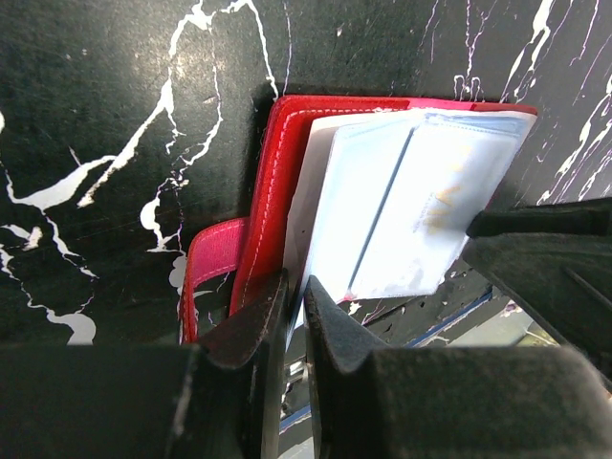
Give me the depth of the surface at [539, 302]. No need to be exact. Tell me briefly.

Seen from the camera, the surface at [539, 302] lies at a depth of 16 cm.

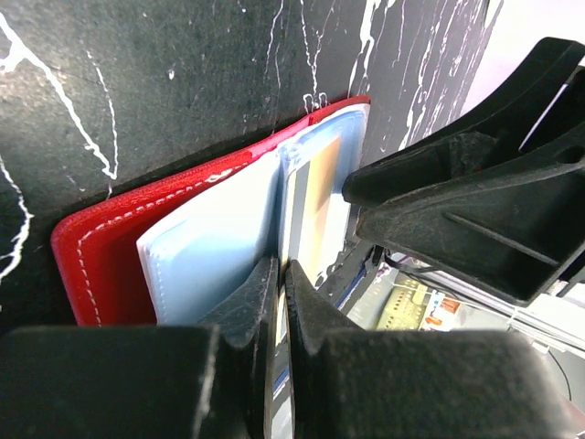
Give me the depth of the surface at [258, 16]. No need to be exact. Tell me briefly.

Seen from the camera, the surface at [258, 16] lies at a depth of 10 cm.

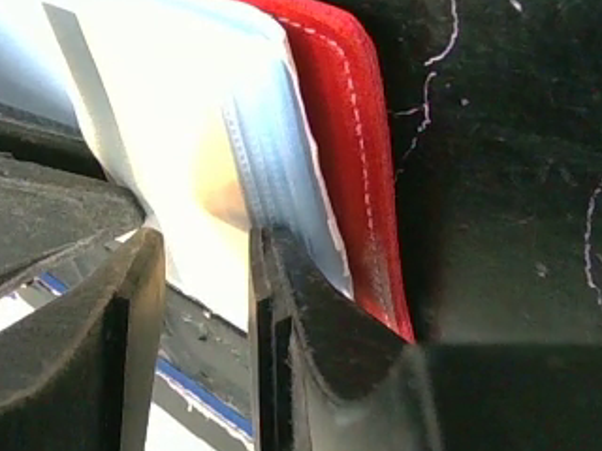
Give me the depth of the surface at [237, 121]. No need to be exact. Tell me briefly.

Seen from the camera, the surface at [237, 121] lies at a depth of 13 cm.

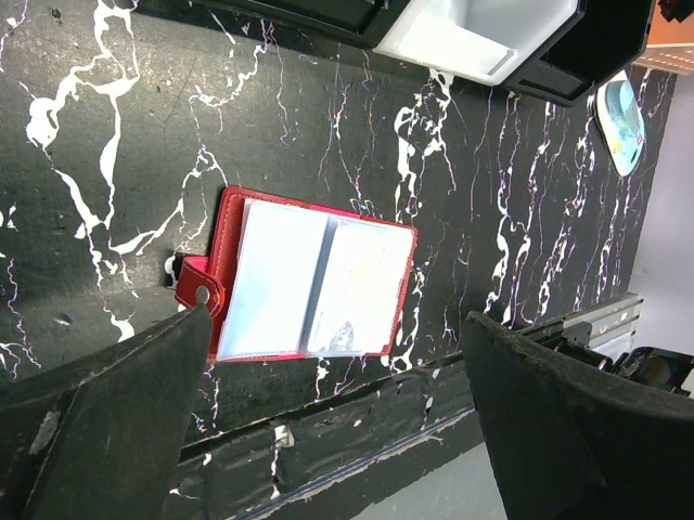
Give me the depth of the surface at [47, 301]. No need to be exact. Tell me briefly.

Seen from the camera, the surface at [47, 301] lies at a depth of 20 cm.

